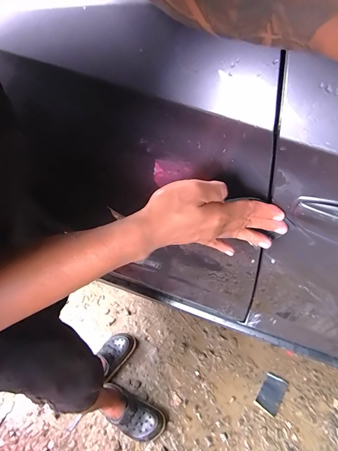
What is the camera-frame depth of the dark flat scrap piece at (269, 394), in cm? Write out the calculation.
Edge pixels: (279, 377), (264, 410)
True span across the view ~ 12.1 cm
Apparent span = sqrt((279 - 264)**2 + (410 - 377)**2) = 36 px
Focal length ~ 280 px
Depth = focal length * true span / apparent span = 280 * 12.1 / 36 = 94.1 cm
